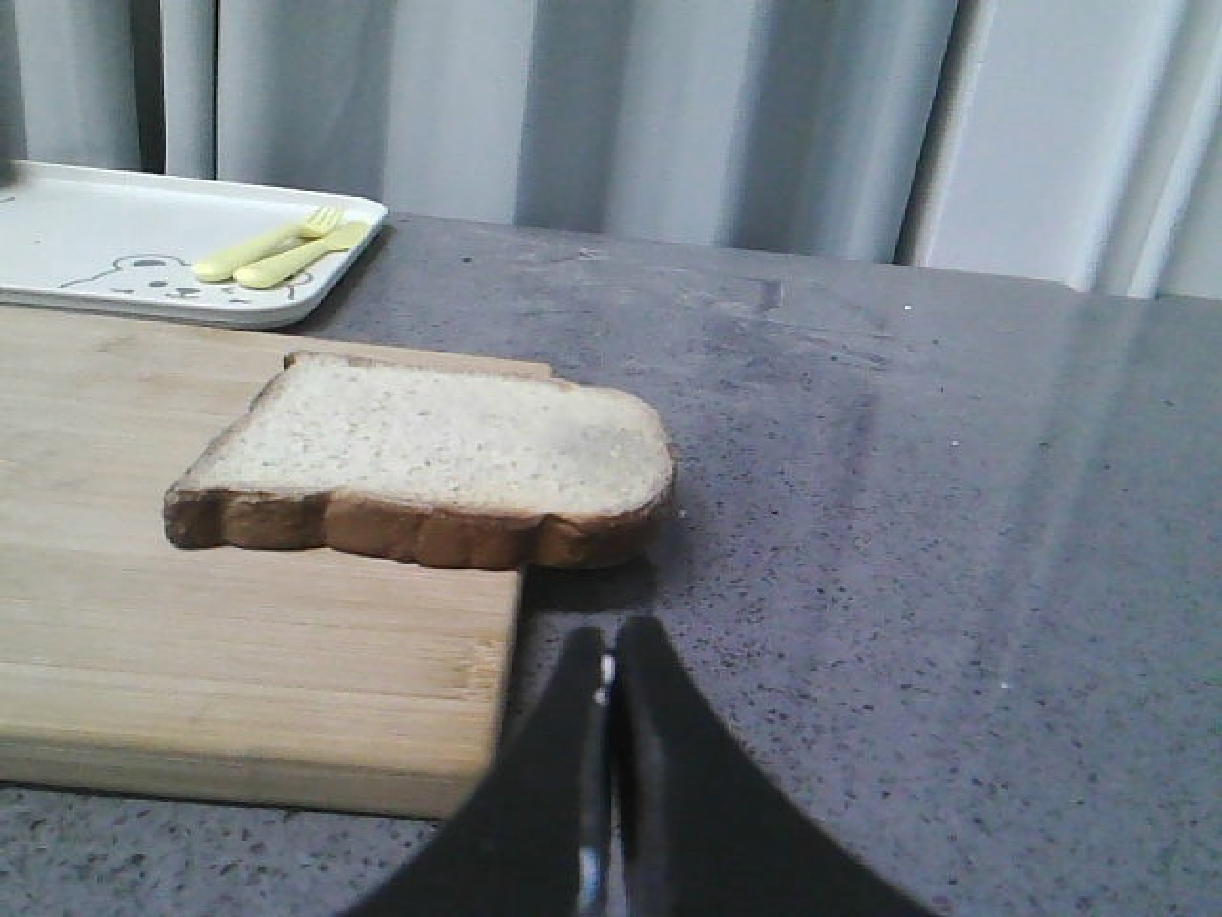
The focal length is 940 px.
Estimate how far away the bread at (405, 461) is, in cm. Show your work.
Real span ≈ 13.7 cm
Edges: (209, 447), (673, 482)
Apparent span = √((673 − 209)² + (482 − 447)²) = 465 px
Depth = focal length × real span ÷ apparent span = 940 × 13.7 ÷ 465 = 27.7 cm
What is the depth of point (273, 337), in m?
0.404
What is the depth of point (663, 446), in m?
0.309
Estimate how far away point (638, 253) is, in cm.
68.9
